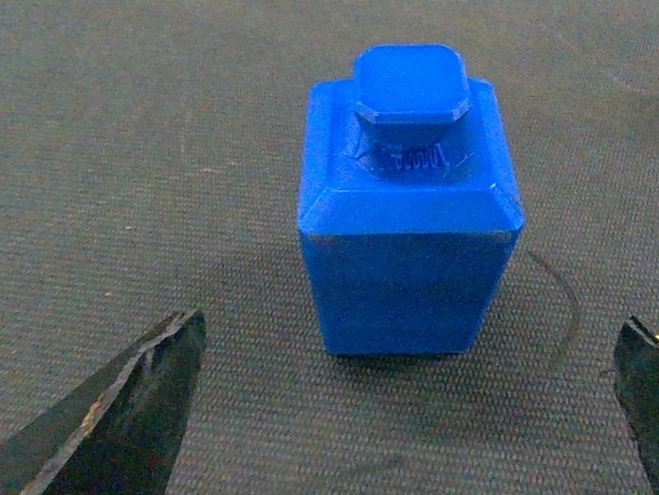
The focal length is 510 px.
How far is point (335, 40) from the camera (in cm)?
26.0
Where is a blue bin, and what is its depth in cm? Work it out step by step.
Position in the image: (412, 215)
Edge pixels: (300, 198), (519, 198)
Size in pixels = 519 - 300 = 219 px
Real size ≈ 4.6 cm
Distance = focal length · real size / size in pixels = 510 · 4.6 / 219 = 10.7 cm
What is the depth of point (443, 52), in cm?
10.7
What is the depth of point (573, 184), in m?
0.20
